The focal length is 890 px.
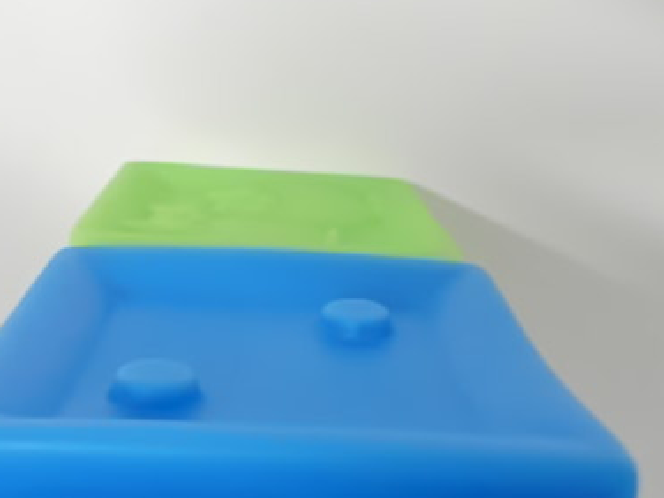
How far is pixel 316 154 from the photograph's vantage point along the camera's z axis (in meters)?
0.167

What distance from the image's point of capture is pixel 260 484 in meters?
0.069

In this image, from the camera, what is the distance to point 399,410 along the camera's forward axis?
7.8 cm

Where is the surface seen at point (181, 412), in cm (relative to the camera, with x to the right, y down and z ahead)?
(-1.3, 1.4, 7.4)

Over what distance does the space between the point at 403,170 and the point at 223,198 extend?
0.042 metres

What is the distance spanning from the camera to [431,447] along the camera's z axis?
70 millimetres

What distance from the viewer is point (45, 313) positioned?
89 mm

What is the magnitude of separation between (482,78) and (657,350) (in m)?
0.065

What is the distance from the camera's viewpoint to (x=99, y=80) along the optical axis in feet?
0.525

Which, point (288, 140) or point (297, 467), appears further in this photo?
point (288, 140)

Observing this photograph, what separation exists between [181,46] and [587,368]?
0.100 m

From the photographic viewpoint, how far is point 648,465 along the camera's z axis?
187mm

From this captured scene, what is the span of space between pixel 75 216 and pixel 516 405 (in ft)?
0.359

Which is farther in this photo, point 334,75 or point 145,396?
point 334,75

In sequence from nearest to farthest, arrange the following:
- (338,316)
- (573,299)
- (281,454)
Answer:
(281,454) → (338,316) → (573,299)

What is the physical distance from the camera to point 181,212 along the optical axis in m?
0.129

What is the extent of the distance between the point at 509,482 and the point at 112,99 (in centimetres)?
11.5

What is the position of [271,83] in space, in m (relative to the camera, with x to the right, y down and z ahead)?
(-0.011, -0.030, 0.162)

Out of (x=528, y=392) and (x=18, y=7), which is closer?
(x=528, y=392)

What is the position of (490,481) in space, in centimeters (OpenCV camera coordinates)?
(1.2, 1.8, 7.0)

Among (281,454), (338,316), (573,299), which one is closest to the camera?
(281,454)

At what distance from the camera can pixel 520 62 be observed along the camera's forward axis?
6.48 inches

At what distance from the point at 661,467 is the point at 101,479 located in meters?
0.149
